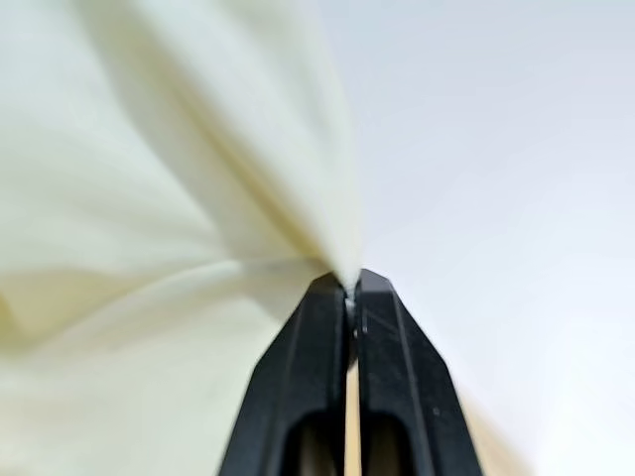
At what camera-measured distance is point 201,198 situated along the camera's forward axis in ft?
0.303

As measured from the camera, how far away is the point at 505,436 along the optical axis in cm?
15.3

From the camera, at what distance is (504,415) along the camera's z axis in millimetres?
158

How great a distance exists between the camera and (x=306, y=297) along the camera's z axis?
0.254 ft

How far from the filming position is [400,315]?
68 mm

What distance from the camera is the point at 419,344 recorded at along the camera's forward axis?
0.064m

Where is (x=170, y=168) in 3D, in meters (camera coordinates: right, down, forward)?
(-0.046, -0.027, 0.091)

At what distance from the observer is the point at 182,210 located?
0.091 m

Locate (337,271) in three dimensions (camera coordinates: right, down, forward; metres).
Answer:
(0.004, 0.004, 0.085)

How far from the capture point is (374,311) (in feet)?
0.224

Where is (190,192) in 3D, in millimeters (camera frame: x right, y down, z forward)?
(-41, -19, 91)

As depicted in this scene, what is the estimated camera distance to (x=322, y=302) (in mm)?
74
